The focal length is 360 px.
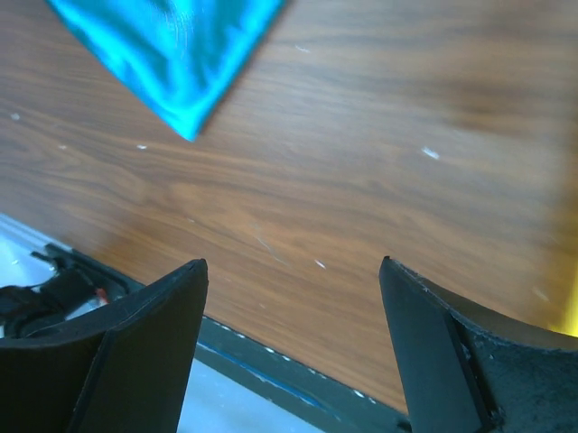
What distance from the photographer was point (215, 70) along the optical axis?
0.26m

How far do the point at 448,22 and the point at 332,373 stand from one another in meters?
0.35

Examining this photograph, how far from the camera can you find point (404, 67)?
20.3cm

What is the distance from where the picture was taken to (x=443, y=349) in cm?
8.6

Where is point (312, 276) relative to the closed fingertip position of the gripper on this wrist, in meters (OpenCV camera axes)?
(0.017, 0.032, 0.180)

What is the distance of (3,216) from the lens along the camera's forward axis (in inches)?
25.90

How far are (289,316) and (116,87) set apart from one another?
28.3cm

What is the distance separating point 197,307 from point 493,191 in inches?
7.21

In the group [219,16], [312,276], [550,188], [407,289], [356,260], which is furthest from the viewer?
[312,276]

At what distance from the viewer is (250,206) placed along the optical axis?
1.060ft

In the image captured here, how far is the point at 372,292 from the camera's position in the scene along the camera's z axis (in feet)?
1.00

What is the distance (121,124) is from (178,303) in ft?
1.00

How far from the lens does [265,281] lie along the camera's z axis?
0.37 meters

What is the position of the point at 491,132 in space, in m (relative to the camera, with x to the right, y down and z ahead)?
(0.110, -0.051, 0.198)

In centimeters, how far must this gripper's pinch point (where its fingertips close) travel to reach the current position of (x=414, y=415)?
7.0

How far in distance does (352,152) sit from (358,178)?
0.02m

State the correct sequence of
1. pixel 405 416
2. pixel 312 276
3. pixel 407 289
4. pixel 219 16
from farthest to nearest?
1. pixel 405 416
2. pixel 312 276
3. pixel 219 16
4. pixel 407 289

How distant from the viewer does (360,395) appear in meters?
0.39

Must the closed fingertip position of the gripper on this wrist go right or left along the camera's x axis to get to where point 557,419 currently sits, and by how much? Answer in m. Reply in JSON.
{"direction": "right", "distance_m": 0.041}

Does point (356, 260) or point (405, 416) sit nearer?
point (356, 260)

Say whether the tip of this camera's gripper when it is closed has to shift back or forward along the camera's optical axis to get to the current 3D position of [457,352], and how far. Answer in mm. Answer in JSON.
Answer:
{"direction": "back", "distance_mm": 71}

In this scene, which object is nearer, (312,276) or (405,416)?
(312,276)

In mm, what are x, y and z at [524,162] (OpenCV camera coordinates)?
(128, -33, 197)

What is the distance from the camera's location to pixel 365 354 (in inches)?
13.80

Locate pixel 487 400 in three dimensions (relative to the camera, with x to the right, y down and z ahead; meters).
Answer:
(0.036, 0.034, 0.066)

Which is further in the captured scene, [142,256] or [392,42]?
[142,256]

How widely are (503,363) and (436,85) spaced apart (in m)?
0.18
